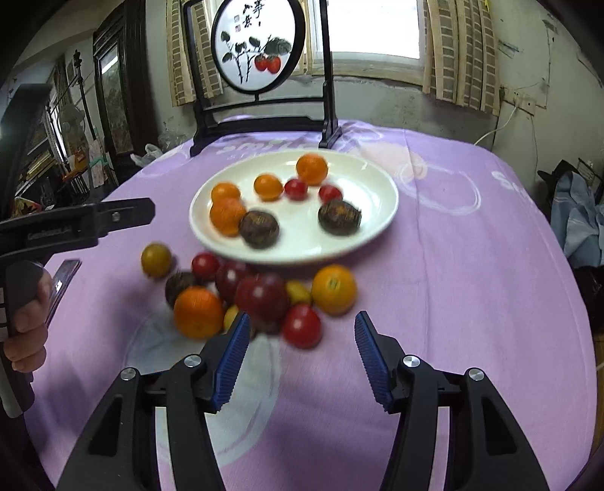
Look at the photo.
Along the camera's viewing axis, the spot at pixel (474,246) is 22 cm out.
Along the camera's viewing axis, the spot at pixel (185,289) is 18 cm out.
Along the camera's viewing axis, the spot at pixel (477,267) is 20 cm out.
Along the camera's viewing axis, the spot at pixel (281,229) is 26 cm out.
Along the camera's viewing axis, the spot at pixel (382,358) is 8 cm out.
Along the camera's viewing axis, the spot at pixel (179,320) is 16 cm out.
